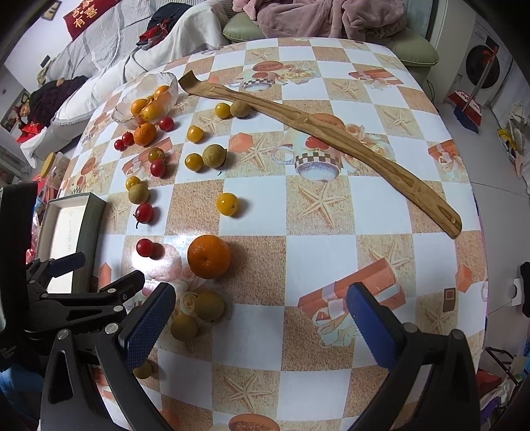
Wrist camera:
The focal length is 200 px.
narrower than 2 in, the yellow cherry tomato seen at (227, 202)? yes
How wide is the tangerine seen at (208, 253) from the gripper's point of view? 1.5 in
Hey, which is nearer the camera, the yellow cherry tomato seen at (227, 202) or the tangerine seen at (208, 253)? the tangerine
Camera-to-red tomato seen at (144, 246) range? 7.5 in
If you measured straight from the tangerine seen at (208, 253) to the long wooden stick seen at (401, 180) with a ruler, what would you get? 8.0 in
